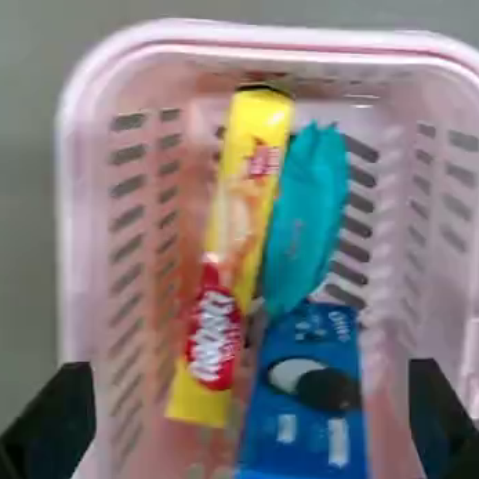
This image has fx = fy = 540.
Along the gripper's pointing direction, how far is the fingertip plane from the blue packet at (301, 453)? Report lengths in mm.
around 73 mm

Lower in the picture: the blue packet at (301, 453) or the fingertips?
the blue packet at (301, 453)

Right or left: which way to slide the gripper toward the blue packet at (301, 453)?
right

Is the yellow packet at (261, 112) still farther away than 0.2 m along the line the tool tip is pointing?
no

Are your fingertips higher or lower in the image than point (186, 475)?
higher

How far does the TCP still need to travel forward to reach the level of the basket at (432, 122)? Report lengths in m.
around 0.164 m

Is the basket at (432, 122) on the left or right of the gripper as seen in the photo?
right

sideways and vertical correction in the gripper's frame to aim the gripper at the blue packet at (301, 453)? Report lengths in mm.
right by 15 mm and down by 78 mm

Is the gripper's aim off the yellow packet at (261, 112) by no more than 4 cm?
no

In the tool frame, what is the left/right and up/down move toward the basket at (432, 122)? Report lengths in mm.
right by 93 mm and up by 68 mm

